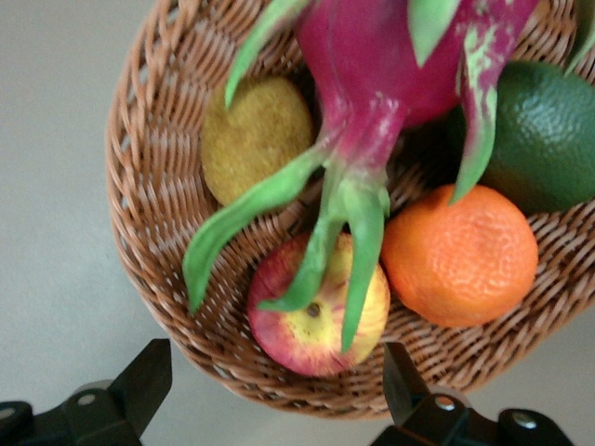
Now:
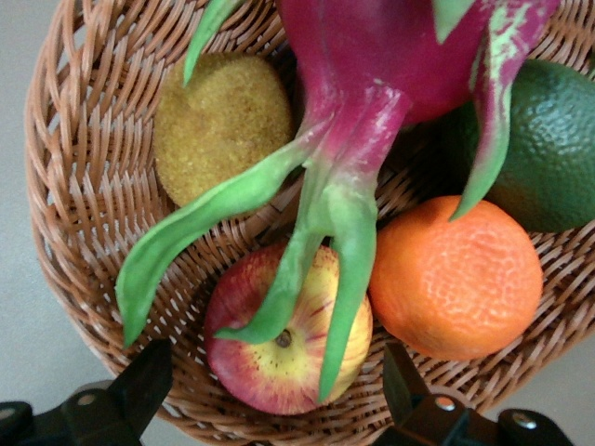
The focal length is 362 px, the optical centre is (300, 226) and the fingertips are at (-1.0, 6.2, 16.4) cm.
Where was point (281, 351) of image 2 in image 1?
[312, 321]
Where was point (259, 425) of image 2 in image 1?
[297, 387]
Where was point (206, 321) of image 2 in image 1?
[250, 299]
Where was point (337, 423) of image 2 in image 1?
[364, 386]
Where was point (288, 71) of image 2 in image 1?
[308, 84]
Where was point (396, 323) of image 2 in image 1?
[409, 295]
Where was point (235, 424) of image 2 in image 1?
[276, 385]
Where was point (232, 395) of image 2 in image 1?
[273, 359]
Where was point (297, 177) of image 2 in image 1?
[320, 177]
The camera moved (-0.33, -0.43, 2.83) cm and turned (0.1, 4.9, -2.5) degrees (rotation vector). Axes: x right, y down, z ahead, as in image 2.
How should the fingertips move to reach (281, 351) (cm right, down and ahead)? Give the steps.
In image 1: (312, 321)
Lens distortion: small
Corrected for the turn = (312, 321) rotated by (-0.1, -4.9, 2.5) degrees = (277, 322)
Parallax in y = 322 − 351 = -29 px
Pixels from centre = 322 − 226 = 96 px
Depth = (focal length × move down − pixels from centre × move ahead) ÷ parallax = (362 × (-0.43) − 96 × 2.83) ÷ (-29) = (-155.66 − 271.68) ÷ (-29) = -427.34 ÷ (-29) = 14.7 cm
Right of the camera = (x − centre x) × depth ÷ focal length = (281 − 300) × 14.7 ÷ 362 = -0.8 cm
Down from the camera = (y − centre y) × depth ÷ focal length = (351 − 226) × 14.7 ÷ 362 = 5.1 cm
From the fingertips = (right, down, depth) − fingertips = (-0.8, 5.1, 14.7) − (-1.0, 6.2, 16.4) = (0.2, -1.1, -1.7) cm
If I closed now, would that point be between the fingertips? maybe
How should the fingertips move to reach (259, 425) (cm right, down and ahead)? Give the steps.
In image 1: (297, 387)
Lens distortion: small
Corrected for the turn = (297, 387) rotated by (-0.1, -4.9, 2.5) degrees = (259, 388)
Parallax in y = 388 − 425 = -37 px
Pixels from centre = 388 − 226 = 162 px
Depth = (focal length × move down − pixels from centre × move ahead) ÷ parallax = (362 × (-0.43) − 162 × 2.83) ÷ (-37) = (-155.66 − 458.46) ÷ (-37) = -614.12 ÷ (-37) = 16.6 cm
Right of the camera = (x − centre x) × depth ÷ focal length = (259 − 300) × 16.6 ÷ 362 = -1.9 cm
Down from the camera = (y − centre y) × depth ÷ focal length = (425 − 226) × 16.6 ÷ 362 = 9.1 cm
From the fingertips = (right, down, depth) − fingertips = (-1.9, 9.1, 16.6) − (-1.0, 6.2, 16.4) = (-0.9, 2.9, 0.2) cm
If I closed now, would that point be between the fingertips? no
